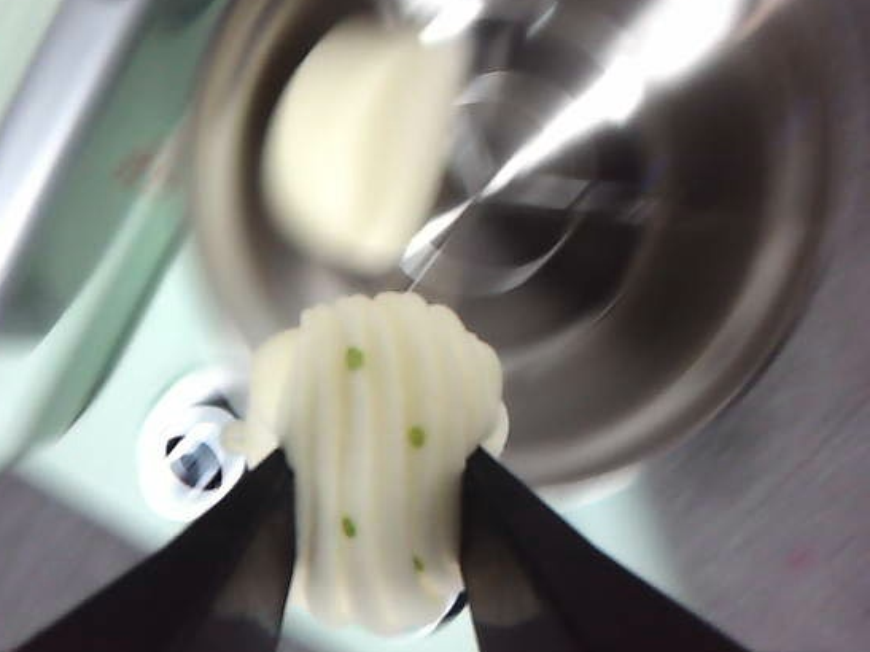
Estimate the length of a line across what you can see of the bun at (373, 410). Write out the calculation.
Actual span ≈ 5.5 cm
Edge pixels: (314, 617), (407, 293)
Span in the image = √((407 − 314)² + (617 − 293)²) = 337 px
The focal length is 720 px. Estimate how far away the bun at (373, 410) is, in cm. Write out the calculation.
Distance from the camera = focal length × actual span / span in the image = 720 × 5.5 / 337 = 11.8 cm
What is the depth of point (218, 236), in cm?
17.9
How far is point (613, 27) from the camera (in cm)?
20.0
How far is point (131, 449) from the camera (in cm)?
26.8
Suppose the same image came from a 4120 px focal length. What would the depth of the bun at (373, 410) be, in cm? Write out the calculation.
Distance from the camera = focal length × actual span / span in the image = 4120 × 5.5 / 337 = 67.2 cm
